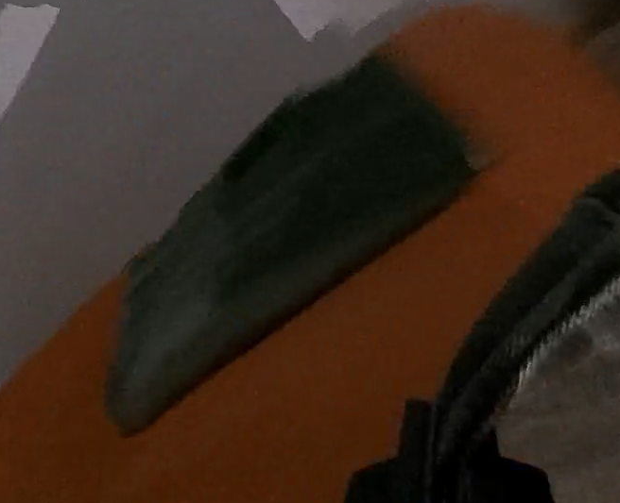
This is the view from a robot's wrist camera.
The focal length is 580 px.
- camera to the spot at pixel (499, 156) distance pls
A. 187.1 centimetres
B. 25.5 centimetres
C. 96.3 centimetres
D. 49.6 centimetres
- D.
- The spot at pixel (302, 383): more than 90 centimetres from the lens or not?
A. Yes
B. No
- B.
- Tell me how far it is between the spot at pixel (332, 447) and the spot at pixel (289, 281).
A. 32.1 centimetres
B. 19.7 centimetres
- B.
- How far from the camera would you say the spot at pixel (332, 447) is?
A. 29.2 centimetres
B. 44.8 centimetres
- B.
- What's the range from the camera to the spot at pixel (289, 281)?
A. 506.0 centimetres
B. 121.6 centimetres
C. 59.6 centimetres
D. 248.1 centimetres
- C.
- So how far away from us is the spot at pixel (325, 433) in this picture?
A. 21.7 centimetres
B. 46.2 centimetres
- B.
